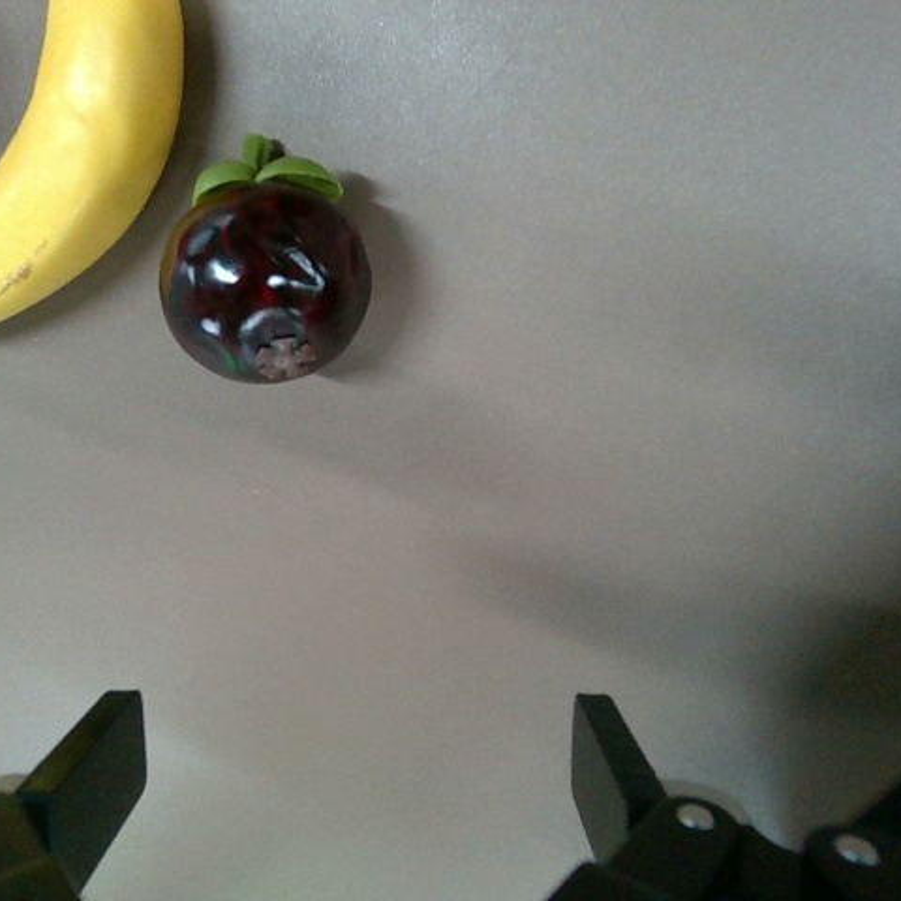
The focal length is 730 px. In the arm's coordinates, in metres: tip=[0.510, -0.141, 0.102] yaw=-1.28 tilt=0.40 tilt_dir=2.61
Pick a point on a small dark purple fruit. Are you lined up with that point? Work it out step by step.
Small dark purple fruit: pixel (267, 280)
Spot straight below the gripper: (462, 530)
Gap right in the image ≈ -0.042 m
Gap up in the image ≈ 0.093 m
Image right, in the arm's axes = (cos(yaw), sin(yaw)) = (cos(-1.28), sin(-1.28)) = (0.287, -0.958)
Image up, in the arm's axes = (-sin(yaw), cos(yaw)) = (0.958, 0.287)
Move = gap right × image right + gap up × image up = -0.042 × (0.287, -0.958) + 0.093 × (0.958, 0.287) = (0.077, 0.067) m
Target = tip + move = (0.510, -0.141) + (0.077, 0.067) = (0.587, -0.074) m
Length of the move = √(0.077² + 0.067²) = 0.102 m
Lined up (within 0.02 m)? 0.102 ≥ 0.02, so no
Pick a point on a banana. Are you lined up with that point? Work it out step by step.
Banana: pixel (79, 169)
Spot straight below the gripper: (462, 530)
Gap right in the image ≈ -0.108 m
Gap up in the image ≈ 0.123 m
Image right, in the arm's axes = (cos(yaw), sin(yaw)) = (cos(-1.28), sin(-1.28)) = (0.287, -0.958)
Image up, in the arm's axes = (-sin(yaw), cos(yaw)) = (0.958, 0.287)
Move = gap right × image right + gap up × image up = -0.108 × (0.287, -0.958) + 0.123 × (0.958, 0.287) = (0.087, 0.139) m
Target = tip + move = (0.510, -0.141) + (0.087, 0.139) = (0.597, -0.002) m
Length of the move = √(0.087² + 0.139²) = 0.164 m
Lined up (within 0.02 m)? 0.164 ≥ 0.02, so no
